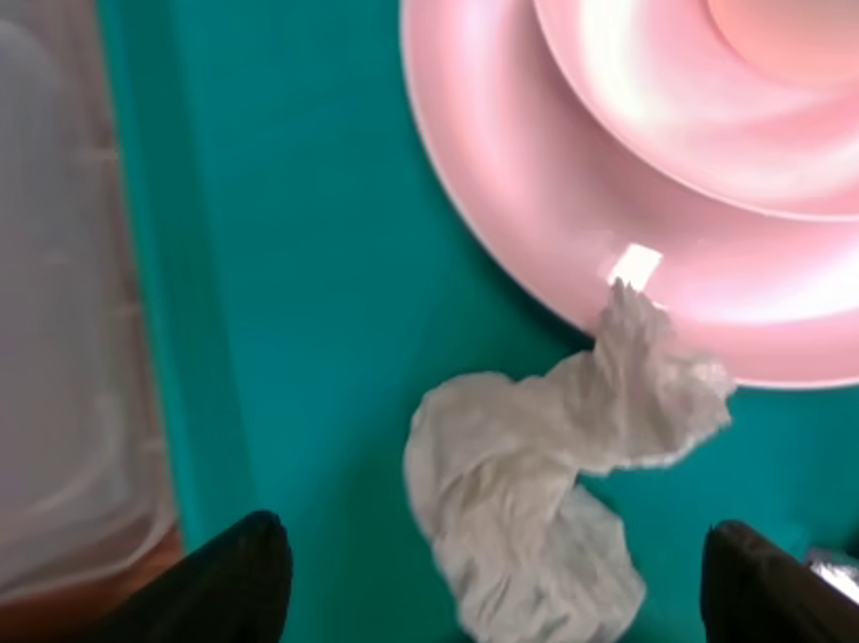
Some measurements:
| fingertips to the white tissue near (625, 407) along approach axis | 51 mm |
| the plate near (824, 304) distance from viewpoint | 168 mm |
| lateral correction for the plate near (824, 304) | right by 82 mm |
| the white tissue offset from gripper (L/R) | right by 28 mm |
